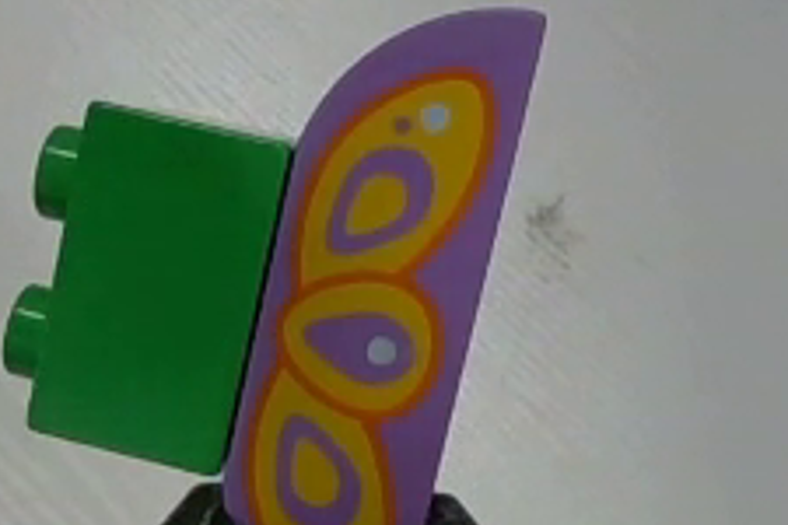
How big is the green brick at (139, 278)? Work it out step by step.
Physical size ≈ 3.1 cm
Opposite edges: (104, 445), (173, 120)
Size in pixels = sqrt((173 - 104)^2 + (445 - 120)^2) = 332 px
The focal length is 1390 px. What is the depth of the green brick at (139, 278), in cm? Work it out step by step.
Depth = focal length * physical size / size in pixels = 1390 * 3.1 / 332 = 13.0 cm
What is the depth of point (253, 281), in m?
0.124
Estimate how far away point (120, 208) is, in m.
0.125
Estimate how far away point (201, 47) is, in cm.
38.3
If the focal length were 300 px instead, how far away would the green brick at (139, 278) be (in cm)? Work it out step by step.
Depth = focal length * physical size / size in pixels = 300 * 3.1 / 332 = 2.8 cm
